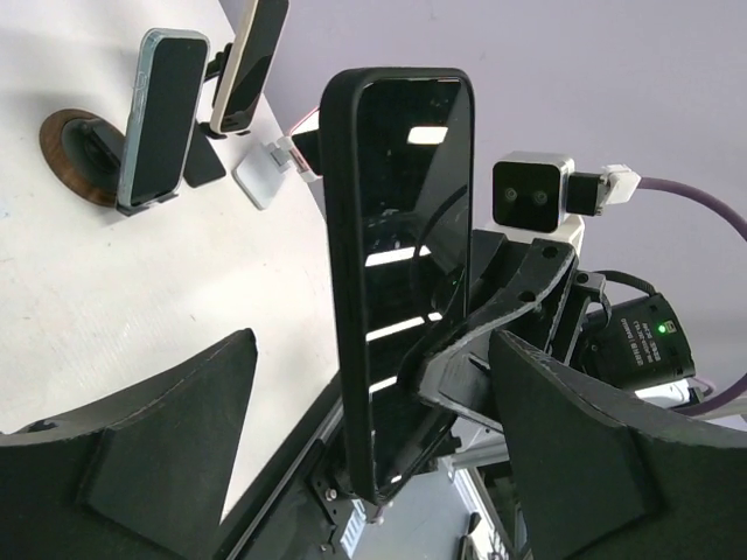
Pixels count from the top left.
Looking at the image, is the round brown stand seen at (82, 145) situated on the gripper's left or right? left
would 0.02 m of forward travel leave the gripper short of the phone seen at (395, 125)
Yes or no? Yes
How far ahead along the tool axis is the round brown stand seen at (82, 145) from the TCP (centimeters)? 26.1
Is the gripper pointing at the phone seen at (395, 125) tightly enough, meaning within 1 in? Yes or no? No
